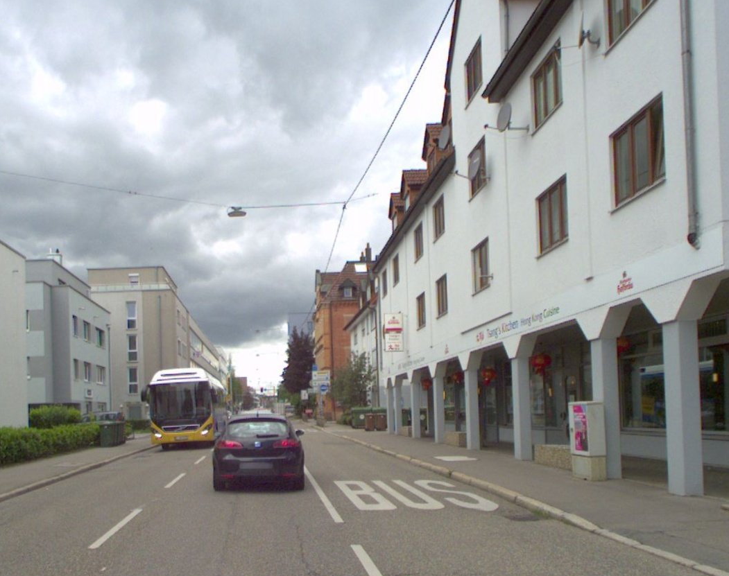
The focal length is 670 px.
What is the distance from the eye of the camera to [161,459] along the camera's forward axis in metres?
20.6

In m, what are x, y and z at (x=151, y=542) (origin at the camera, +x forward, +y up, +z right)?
(7.22, -2.90, -2.50)

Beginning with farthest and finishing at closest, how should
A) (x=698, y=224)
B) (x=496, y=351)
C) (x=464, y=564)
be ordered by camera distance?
(x=496, y=351) → (x=698, y=224) → (x=464, y=564)

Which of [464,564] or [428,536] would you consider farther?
[428,536]

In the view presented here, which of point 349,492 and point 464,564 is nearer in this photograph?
point 464,564

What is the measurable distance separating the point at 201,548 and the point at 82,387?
38.6 metres

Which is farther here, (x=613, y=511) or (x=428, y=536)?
(x=613, y=511)

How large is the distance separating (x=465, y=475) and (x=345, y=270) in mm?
56424

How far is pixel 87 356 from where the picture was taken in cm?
4293

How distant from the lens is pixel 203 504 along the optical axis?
10.2 metres

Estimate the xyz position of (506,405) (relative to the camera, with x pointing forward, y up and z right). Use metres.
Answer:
(25.96, -4.40, 5.10)

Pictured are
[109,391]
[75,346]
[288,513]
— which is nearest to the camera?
[288,513]

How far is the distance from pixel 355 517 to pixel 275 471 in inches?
111

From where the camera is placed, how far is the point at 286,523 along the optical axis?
853 cm

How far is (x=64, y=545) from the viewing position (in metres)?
7.12

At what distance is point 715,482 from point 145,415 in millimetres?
49311

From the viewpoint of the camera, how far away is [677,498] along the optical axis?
10.1 meters

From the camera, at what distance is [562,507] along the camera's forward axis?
965 cm

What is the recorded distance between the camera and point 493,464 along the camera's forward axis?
15.9 metres

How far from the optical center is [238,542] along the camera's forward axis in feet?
23.8

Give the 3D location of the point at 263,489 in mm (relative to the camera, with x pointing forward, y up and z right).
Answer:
(12088, -3711, -1907)

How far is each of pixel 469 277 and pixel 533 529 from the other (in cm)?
1301

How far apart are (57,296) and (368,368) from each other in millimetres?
21416
